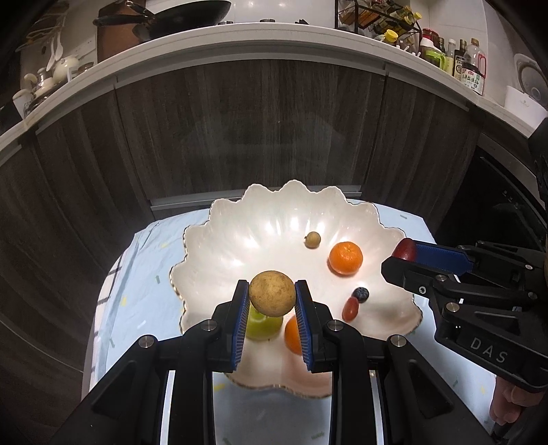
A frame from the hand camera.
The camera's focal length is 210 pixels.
What's the camera's distance to the desk near 130,274? -> 0.265 m
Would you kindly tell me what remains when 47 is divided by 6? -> A remainder of 5
How far into the scene is the round brown fruit near 272,293, counting from the camera? -> 0.106 m
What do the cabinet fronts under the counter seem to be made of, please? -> They seem to be made of dark wood or a wood-look laminate.
What's the depth to the blue berry near 361,294? -> 0.237 m
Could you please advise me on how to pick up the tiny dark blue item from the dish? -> Close the gripper slowly and squeeze very lightly so that it isn't crushed.
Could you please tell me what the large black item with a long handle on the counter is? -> A wok or frying pan
